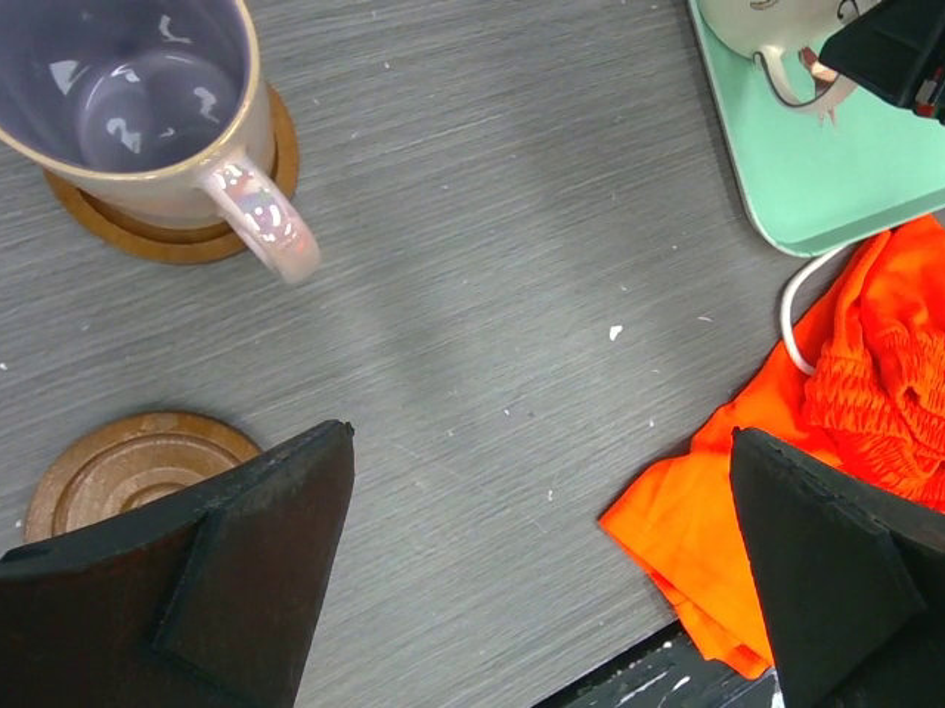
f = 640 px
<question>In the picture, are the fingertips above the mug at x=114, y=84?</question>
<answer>no</answer>
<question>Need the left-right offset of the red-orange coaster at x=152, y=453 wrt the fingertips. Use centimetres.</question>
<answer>left: 18.7 centimetres</answer>
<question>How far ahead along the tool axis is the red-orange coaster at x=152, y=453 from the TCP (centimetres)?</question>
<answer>~7.6 centimetres</answer>
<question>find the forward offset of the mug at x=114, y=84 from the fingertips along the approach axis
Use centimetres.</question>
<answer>~20.8 centimetres</answer>
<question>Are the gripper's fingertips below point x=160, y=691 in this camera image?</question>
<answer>no</answer>
